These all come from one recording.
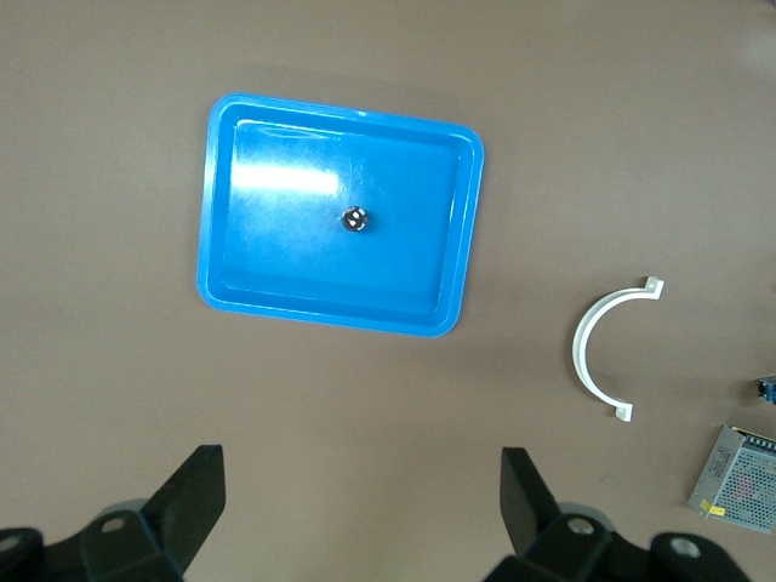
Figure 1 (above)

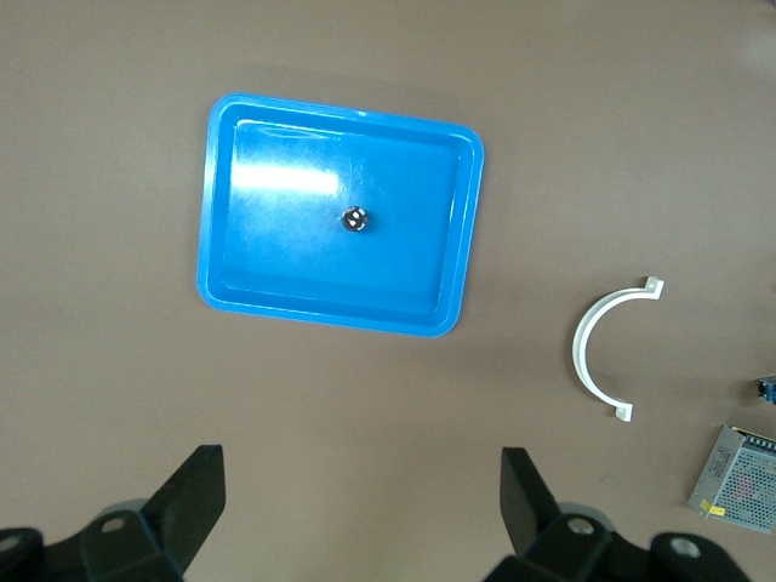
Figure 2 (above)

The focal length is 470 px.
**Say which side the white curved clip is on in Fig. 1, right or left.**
right

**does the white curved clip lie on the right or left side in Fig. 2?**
right

